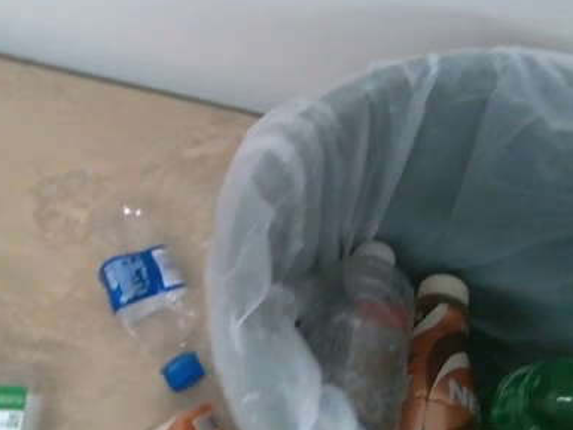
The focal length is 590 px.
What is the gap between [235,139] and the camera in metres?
0.59

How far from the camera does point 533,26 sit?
1.579 ft

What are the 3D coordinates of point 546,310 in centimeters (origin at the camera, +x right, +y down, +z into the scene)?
(15.7, 5.8, 37.0)

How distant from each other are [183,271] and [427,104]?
28.1cm

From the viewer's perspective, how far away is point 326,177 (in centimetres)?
29.1

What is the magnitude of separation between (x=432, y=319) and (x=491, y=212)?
0.07m

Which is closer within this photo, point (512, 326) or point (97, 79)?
point (512, 326)

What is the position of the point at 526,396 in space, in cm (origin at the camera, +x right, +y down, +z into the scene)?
(12.3, 9.4, 31.2)

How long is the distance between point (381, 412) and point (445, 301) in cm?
12.7

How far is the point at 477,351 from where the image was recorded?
17.12 inches

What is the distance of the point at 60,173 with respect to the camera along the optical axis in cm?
55.1

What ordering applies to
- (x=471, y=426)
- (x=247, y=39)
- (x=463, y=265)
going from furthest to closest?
1. (x=247, y=39)
2. (x=463, y=265)
3. (x=471, y=426)

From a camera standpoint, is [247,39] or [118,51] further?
[118,51]

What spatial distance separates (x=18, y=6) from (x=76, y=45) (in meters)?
0.07

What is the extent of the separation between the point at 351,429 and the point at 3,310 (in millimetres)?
378

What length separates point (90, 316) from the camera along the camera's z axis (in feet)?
1.57

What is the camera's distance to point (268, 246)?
232 millimetres

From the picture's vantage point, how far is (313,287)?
357mm

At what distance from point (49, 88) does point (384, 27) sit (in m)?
0.34

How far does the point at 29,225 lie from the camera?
20.38 inches

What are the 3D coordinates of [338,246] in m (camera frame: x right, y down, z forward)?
(0.032, 0.020, 0.376)

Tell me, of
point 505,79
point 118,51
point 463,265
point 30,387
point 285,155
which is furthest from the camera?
point 118,51

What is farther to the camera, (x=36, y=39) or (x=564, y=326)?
(x=36, y=39)
